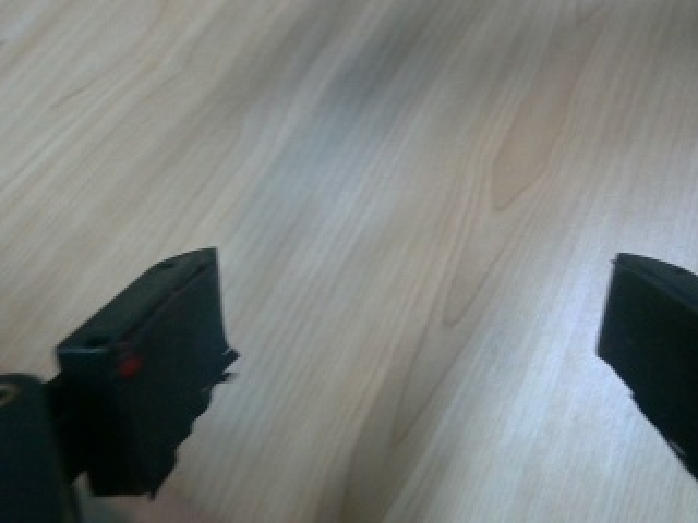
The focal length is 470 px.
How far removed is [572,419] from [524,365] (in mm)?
25

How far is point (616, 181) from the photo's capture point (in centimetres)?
20.9

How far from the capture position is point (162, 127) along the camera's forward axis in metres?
0.24

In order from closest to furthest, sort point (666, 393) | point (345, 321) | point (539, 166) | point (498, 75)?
point (666, 393), point (345, 321), point (539, 166), point (498, 75)

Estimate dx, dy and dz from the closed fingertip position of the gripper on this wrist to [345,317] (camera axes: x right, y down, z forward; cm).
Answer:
(-1.6, 1.6, 8.1)

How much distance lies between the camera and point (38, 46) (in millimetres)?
263

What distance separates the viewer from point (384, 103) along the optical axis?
0.23 m

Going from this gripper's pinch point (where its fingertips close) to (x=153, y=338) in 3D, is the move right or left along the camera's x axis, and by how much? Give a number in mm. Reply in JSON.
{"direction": "left", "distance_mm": 46}

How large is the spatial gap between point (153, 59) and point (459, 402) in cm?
23.0

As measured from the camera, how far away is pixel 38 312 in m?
0.20

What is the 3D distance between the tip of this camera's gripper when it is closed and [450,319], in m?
0.08

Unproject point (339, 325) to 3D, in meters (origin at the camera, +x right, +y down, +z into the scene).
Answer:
(-0.004, 0.026, 0.192)

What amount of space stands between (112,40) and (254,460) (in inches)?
9.19

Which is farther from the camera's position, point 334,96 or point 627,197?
point 334,96

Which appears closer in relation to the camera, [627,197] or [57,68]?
[627,197]

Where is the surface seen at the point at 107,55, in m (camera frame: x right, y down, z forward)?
(-0.129, -0.111, 0.257)

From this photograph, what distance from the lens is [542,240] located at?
0.658 ft

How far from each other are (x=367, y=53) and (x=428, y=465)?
0.20 m

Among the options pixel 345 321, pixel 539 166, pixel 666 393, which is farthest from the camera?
pixel 539 166

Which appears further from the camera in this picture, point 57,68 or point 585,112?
point 57,68

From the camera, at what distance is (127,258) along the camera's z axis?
210mm

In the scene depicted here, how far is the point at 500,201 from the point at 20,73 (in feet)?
0.85

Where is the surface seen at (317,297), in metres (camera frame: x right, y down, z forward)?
(-0.013, 0.015, 0.197)

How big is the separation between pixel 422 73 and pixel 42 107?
19.5 cm

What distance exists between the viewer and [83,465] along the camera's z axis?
0.07m

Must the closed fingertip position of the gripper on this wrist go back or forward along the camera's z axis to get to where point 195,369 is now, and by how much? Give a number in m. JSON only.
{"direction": "back", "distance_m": 0.023}

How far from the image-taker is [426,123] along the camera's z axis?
0.748 ft
